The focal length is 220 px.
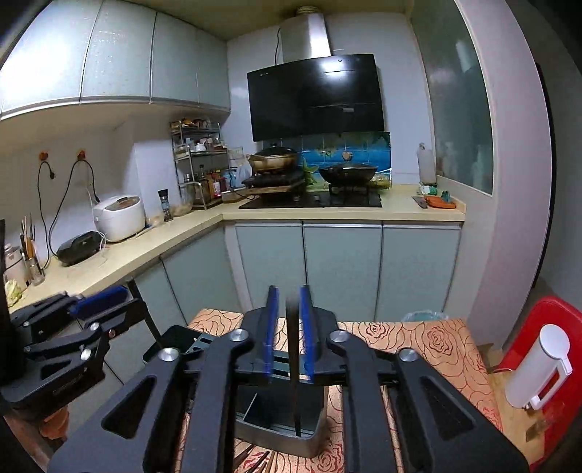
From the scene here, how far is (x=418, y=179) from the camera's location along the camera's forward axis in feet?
4.157

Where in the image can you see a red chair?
[546, 320]

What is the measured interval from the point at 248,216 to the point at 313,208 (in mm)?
331

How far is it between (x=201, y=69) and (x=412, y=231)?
1599 mm

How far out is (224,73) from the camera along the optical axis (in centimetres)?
133.2

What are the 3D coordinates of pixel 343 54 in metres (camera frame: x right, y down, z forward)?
(0.364, -1.226, 1.078)

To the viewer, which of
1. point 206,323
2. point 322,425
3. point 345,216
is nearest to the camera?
point 322,425

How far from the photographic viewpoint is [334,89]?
1.122 meters

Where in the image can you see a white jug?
[538, 368]

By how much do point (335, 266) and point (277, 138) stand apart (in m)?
0.896

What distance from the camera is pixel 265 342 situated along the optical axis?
7.8cm

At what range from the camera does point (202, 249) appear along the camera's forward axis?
104.0 centimetres

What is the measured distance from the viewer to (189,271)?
952mm

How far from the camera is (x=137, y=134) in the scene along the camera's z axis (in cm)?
95.7

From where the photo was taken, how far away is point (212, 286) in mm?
1115

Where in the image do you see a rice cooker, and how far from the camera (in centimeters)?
[118, 218], 83.7 centimeters

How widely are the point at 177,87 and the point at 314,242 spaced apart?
3.903ft

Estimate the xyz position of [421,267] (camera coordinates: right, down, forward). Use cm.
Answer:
(61.9, 13.4, 91.7)

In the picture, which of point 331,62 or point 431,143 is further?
point 431,143

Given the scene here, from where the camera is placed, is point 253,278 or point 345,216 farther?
point 253,278
